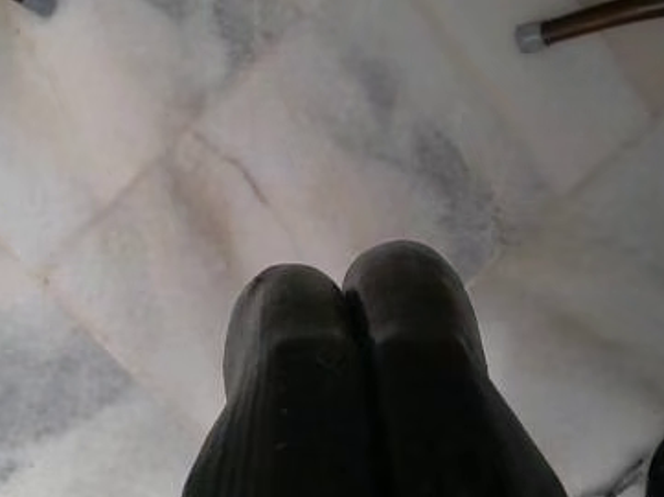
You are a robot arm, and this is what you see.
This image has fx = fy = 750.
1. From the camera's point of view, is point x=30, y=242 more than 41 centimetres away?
yep
